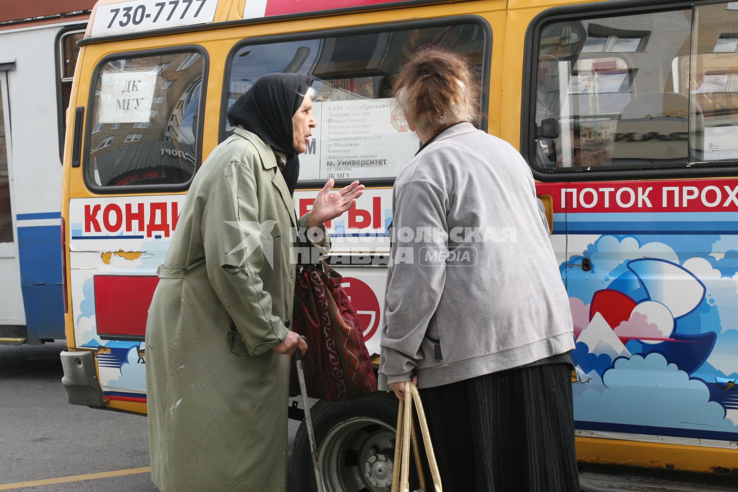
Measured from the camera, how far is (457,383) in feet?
7.06

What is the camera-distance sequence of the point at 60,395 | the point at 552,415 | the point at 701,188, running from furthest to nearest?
1. the point at 60,395
2. the point at 701,188
3. the point at 552,415

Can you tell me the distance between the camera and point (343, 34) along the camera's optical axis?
332 centimetres

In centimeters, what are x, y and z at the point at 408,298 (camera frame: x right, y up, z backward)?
(12, -16, -208)

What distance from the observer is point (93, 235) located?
3738mm

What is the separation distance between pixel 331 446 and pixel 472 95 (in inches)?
72.1

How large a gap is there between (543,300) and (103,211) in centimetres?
256

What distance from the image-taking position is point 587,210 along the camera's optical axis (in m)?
2.88

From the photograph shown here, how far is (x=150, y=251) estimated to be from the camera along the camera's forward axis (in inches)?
141

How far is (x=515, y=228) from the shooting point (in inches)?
83.7

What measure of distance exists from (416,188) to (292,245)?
2.31 feet

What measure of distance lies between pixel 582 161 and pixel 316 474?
5.55 ft

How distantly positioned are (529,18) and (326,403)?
194cm

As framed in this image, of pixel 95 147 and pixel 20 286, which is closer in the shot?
pixel 95 147

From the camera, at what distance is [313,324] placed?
2.74m

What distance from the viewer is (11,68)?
6391 mm

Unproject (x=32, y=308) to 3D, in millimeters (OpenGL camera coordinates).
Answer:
(-3047, -562, -6293)

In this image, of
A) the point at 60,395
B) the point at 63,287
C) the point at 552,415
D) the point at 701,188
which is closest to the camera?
the point at 552,415

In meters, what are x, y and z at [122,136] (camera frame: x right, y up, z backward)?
(-1.34, 0.60, -3.80)

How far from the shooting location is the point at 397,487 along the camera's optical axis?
2.14 metres

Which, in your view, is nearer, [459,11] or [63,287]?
[459,11]

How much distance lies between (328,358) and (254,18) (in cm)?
178

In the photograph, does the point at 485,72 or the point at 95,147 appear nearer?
the point at 485,72
